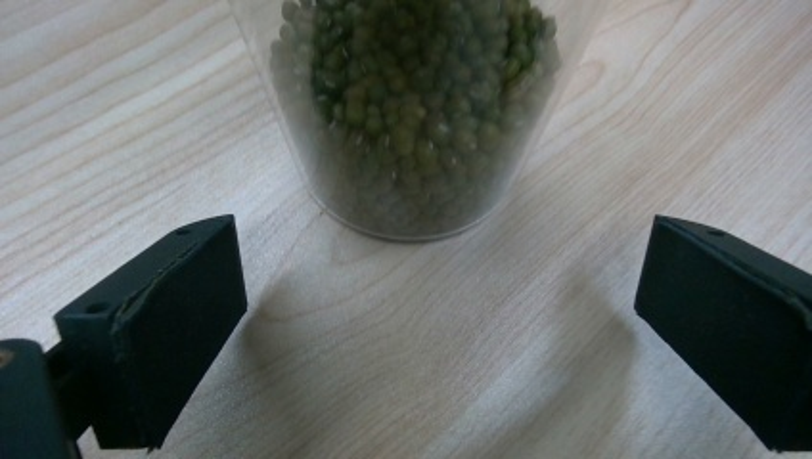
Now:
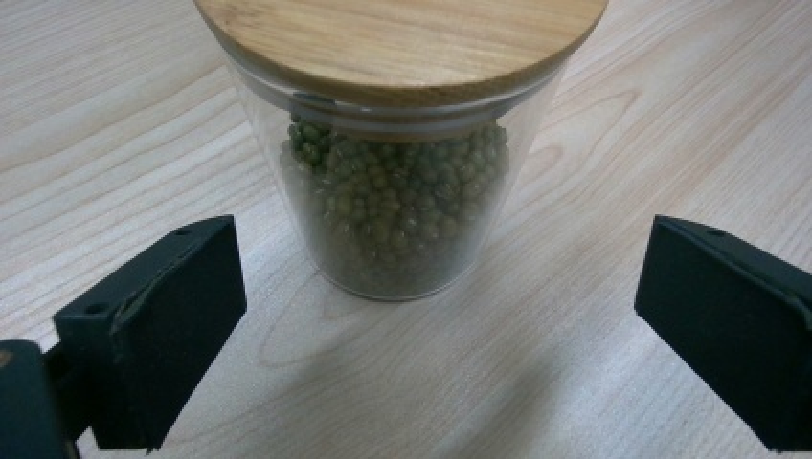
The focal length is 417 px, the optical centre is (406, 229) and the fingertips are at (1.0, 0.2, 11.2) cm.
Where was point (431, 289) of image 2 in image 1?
[459, 226]
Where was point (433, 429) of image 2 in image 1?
[467, 387]
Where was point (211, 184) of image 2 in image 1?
[195, 115]
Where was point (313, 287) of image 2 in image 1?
[318, 229]
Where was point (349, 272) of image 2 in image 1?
[362, 205]
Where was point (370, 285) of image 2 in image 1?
[387, 222]
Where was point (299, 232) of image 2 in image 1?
[301, 164]
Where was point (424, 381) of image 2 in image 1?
[453, 333]
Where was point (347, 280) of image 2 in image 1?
[359, 216]
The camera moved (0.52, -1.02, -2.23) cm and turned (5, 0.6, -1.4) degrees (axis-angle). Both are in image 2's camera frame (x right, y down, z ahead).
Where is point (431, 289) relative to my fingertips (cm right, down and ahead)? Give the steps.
Match in image 1: (459, 226)
Lens distortion: small
Corrected for the turn = (459, 226) rotated by (-5, -0.6, 1.4) degrees = (454, 264)
Parallax in y = 264 - 289 = -25 px
Pixels from centre = 264 - 229 = 35 px
Depth = (focal length * move down - pixels from centre * move ahead) / parallax = (417 * (-1.02) - 35 * (-2.23)) / (-25) = (-425.34 - (-78.05)) / (-25) = -347.29 / (-25) = 13.9 cm
Right of the camera = (x - centre x) * depth / focal length = (431 - 406) * 13.9 / 417 = 0.8 cm
Down from the camera = (y - centre y) * depth / focal length = (289 - 229) * 13.9 / 417 = 2.0 cm
From the fingertips = (right, down, depth) - fingertips = (0.8, 2.0, 13.9) - (1.0, 0.2, 11.2) = (-0.2, 1.8, 2.7) cm
Would the fingertips close on that exact spot? no
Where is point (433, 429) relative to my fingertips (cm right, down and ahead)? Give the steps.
Match in image 1: (467, 387)
Lens distortion: small
Corrected for the turn = (467, 387) rotated by (-5, -0.6, 1.4) degrees = (460, 431)
Parallax in x = 460 - 433 = 27 px
Pixels from centre = 460 - 406 = 54 px
Depth = (focal length * move right - pixels from centre * move ahead) / parallax = (417 * 0.52 - 54 * (-2.23)) / 27 = (216.84 - (-120.42)) / 27 = 337.26 / 27 = 12.5 cm
Right of the camera = (x - centre x) * depth / focal length = (433 - 406) * 12.5 / 417 = 0.8 cm
Down from the camera = (y - centre y) * depth / focal length = (429 - 229) * 12.5 / 417 = 6.0 cm
From the fingertips = (right, down, depth) - fingertips = (0.8, 6.0, 12.5) - (1.0, 0.2, 11.2) = (-0.2, 5.8, 1.3) cm
Would the fingertips close on that exact spot? no
